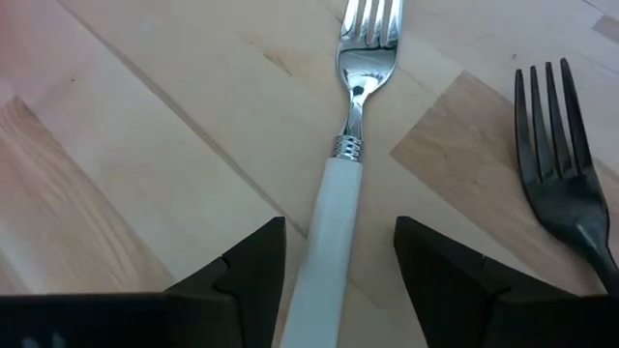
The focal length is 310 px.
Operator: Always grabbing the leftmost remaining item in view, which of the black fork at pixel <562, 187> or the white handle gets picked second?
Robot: the black fork
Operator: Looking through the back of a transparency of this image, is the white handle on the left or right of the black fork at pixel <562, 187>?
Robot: right
